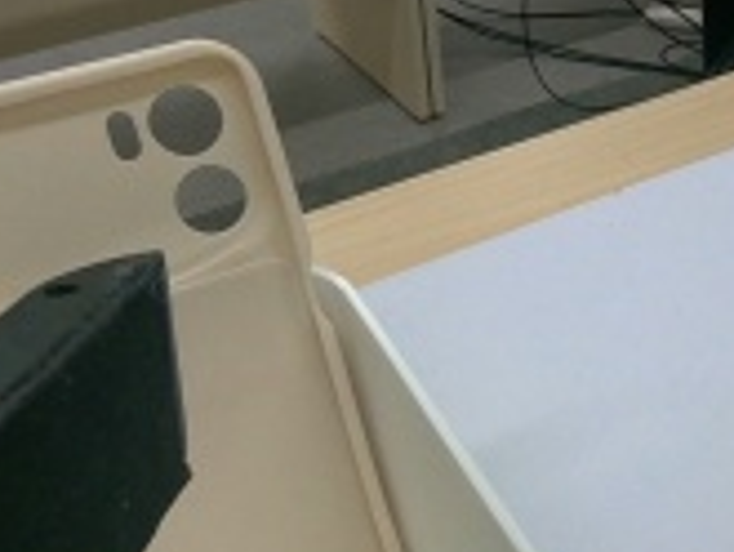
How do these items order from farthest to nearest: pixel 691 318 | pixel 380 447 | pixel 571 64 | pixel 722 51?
pixel 571 64
pixel 722 51
pixel 691 318
pixel 380 447

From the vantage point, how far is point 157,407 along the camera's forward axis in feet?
0.31

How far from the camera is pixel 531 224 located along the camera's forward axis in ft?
1.52

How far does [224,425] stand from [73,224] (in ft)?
0.21

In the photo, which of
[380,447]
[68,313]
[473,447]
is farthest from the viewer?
[473,447]

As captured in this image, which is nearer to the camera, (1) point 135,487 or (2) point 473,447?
(1) point 135,487

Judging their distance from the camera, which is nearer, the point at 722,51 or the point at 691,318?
the point at 691,318

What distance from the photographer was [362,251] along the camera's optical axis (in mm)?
465

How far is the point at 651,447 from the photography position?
32.4 centimetres

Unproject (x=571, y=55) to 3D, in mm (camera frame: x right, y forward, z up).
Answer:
(427, 1951, 458)

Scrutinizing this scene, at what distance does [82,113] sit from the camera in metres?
0.24

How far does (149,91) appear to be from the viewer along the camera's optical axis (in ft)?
0.81

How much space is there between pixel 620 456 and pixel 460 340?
0.09m

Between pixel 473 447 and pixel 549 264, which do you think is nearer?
pixel 473 447

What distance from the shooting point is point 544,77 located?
6.197 feet

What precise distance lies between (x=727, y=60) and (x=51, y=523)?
1536 millimetres

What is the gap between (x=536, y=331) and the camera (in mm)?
379

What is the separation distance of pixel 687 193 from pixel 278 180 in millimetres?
258

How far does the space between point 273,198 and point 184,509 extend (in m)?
0.09

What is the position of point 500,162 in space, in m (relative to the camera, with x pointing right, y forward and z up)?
(0.073, 0.516, 0.061)

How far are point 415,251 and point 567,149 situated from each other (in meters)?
0.12

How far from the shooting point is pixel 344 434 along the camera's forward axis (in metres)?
0.27

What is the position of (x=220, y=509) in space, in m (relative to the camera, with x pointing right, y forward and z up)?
(-0.037, 0.268, -0.062)
